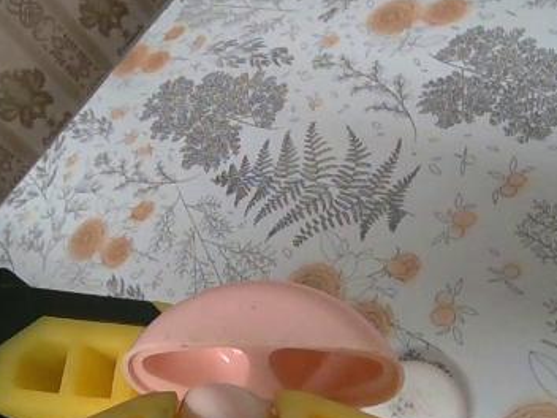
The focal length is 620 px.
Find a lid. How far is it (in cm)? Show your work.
Location: (268, 338)
Edges: (141, 334), (389, 348)
Size in the image = √((389 − 141)² + (348 − 334)²) = 248 px
Real size ≈ 4.1 cm
Depth = focal length × real size / size in the image = 620 × 4.1 / 248 = 10.2 cm
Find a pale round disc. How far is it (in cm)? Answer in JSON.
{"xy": [429, 404], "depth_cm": 28.9}
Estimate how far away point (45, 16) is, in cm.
67.7
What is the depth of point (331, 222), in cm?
40.3
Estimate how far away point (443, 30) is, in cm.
45.1
